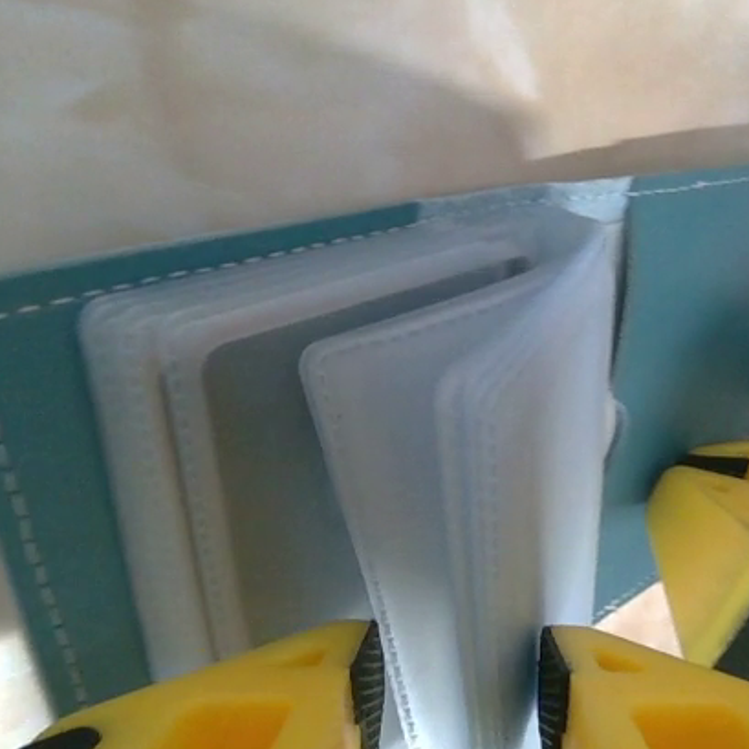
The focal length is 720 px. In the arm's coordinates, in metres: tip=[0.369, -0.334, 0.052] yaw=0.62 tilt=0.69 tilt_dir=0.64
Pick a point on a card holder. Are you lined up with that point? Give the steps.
Card holder: pixel (716, 297)
Spot straight below the gripper: (462, 657)
Offset right in the picture ≈ 0.087 m
Offset up in the picture ≈ 0.025 m
Picture right, in the arm's axes = (cos(yaw), sin(yaw)) = (cos(0.62), sin(0.62)) = (0.814, 0.581)
Picture up, in the arm's axes = (-sin(yaw), cos(yaw)) = (-0.581, 0.814)
Move = offset right × picture right + offset up × picture up = 0.087 × (0.814, 0.581) + 0.025 × (-0.581, 0.814) = (0.056, 0.071) m
New position = tip + move = (0.369, -0.334) + (0.056, 0.071) = (0.425, -0.263) m
Distance to move = √(0.056² + 0.071²) = 0.090 m
Lined up (within 0.02 m)? 0.090 ≥ 0.02, so no
